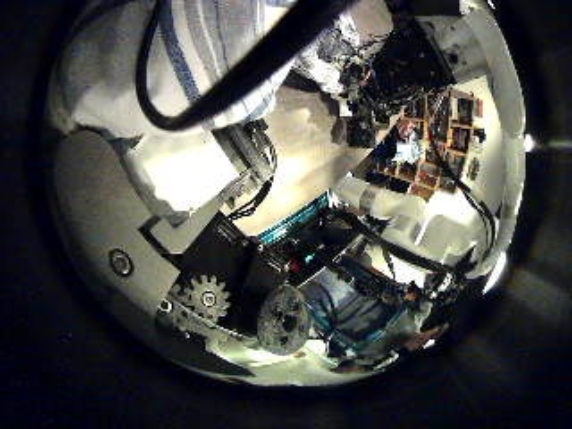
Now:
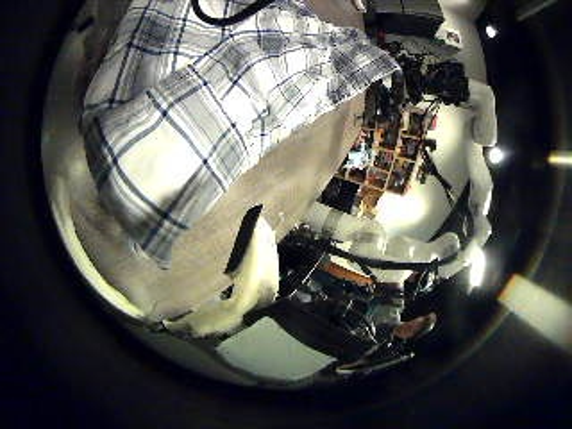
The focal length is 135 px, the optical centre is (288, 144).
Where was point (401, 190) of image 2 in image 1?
[452, 189]
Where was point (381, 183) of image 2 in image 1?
[432, 181]
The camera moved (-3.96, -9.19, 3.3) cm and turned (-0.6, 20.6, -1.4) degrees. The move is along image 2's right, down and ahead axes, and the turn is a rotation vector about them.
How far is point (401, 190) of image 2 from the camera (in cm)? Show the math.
Match in image 1: (452, 189)
Lens distortion: too large to triangulate
Estimated depth ~ 191.6 cm
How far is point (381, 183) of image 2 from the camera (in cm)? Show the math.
Match in image 1: (432, 181)
Lens distortion: too large to triangulate
Estimated depth ~ 221.7 cm
